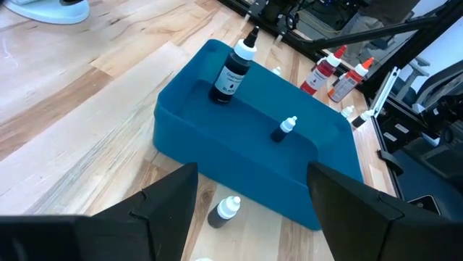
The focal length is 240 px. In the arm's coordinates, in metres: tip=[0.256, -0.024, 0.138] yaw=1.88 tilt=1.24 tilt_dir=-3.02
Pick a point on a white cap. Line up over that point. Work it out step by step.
White cap: at (245, 51)
Spot straight below the gripper: below the image
Gap right in the image ≈ 0.024 m
Gap up in the image ≈ 0.233 m
Image right, in the arm's axes = (cos(yaw), sin(yaw)) = (cos(1.88), sin(1.88)) = (-0.304, 0.953)
Image up, in the arm's axes = (-sin(yaw), cos(yaw)) = (-0.953, -0.304)
Move = gap right × image right + gap up × image up = 0.024 × (-0.304, 0.953) + 0.233 × (-0.953, -0.304) = (-0.229, -0.048) m
New position = tip + move = (0.256, -0.024) + (-0.229, -0.048) = (0.027, -0.072) m
Distance to move = √((-0.229)² + (-0.048)²) = 0.234 m
Lined up before the move (within 0.02 m)? 0.234 ≥ 0.02, so no
